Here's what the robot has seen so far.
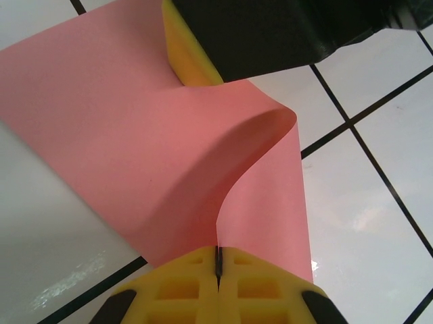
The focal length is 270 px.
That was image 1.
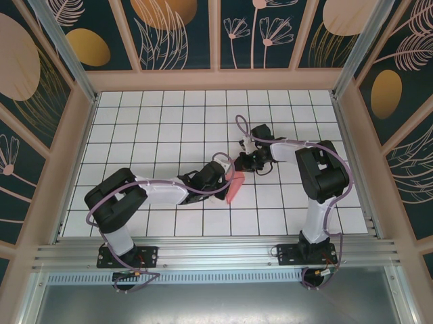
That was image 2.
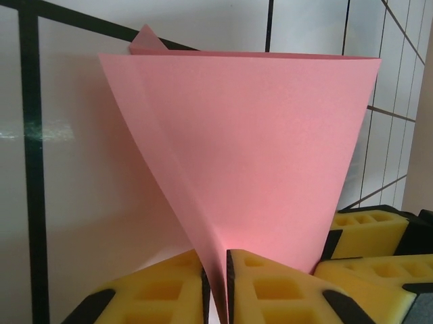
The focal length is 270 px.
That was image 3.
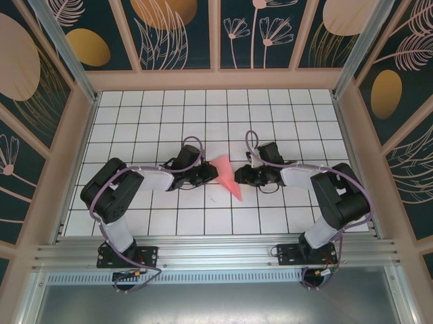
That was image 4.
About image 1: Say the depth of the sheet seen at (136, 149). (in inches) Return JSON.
{"estimate_in": 4.6}

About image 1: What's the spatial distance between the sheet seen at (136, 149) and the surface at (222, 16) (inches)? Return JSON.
{"estimate_in": 2.5}

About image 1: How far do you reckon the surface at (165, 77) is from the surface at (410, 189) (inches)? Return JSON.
{"estimate_in": 5.9}

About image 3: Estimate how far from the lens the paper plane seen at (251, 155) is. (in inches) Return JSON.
{"estimate_in": 4.0}

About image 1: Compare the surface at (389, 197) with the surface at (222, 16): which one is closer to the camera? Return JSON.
{"estimate": "surface at (222, 16)"}

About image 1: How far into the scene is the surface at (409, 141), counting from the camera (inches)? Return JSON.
{"estimate_in": 6.4}

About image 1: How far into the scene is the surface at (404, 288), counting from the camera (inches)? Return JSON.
{"estimate_in": 5.5}

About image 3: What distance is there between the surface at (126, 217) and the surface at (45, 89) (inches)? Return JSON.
{"estimate_in": 1.8}

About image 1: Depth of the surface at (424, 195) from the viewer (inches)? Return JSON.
{"estimate_in": 6.1}

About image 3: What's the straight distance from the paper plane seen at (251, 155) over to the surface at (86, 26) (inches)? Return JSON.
{"estimate_in": 2.6}

